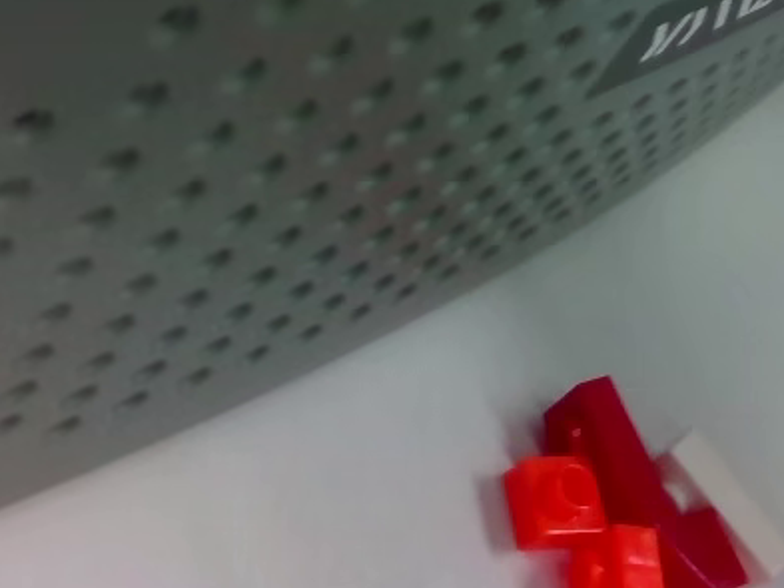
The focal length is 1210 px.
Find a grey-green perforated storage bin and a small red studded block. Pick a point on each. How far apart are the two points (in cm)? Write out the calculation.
Grey-green perforated storage bin: pixel (272, 0), depth ≈ 10.4 cm
Small red studded block: pixel (551, 489), depth ≈ 23.3 cm
Offset across the image ≈ 8.4 cm
Depth offset = 23.3 − 10.4 = 12.9 cm
Total distance = √(offset across the image² + depth offset²) = √(8.4² + 12.9²) = 15.4 cm
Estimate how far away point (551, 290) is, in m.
0.274
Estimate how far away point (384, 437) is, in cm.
23.6
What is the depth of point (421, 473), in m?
0.235
